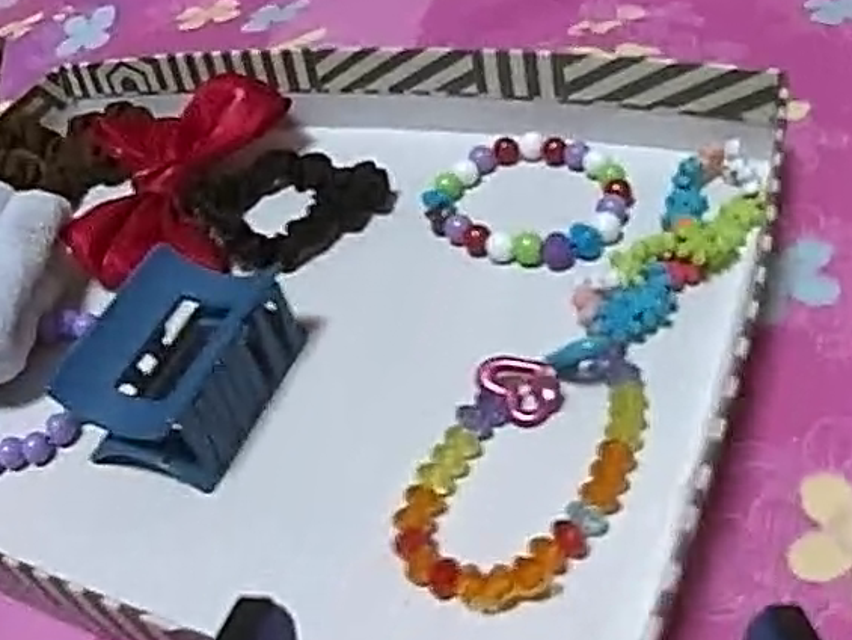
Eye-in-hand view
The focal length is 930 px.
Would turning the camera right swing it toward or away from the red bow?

away from

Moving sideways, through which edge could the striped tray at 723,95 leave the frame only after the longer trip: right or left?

left

